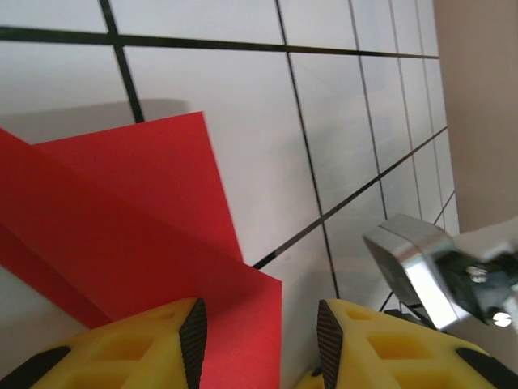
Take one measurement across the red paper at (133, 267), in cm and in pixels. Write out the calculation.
Actual span ≈ 3.2 cm
Endpoints: (107, 315), (160, 219)
Span in pixels = √((160 − 107)² + (315 − 219)²) = 110 px
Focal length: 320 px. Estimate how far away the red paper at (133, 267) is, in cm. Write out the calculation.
Distance = focal length × actual span / span in pixels = 320 × 3.2 / 110 = 9.3 cm
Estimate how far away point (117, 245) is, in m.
0.095
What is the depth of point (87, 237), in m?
0.089
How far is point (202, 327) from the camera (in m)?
0.092
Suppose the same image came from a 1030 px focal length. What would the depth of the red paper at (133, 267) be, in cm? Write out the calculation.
Distance = focal length × actual span / span in pixels = 1030 × 3.2 / 110 = 30.0 cm
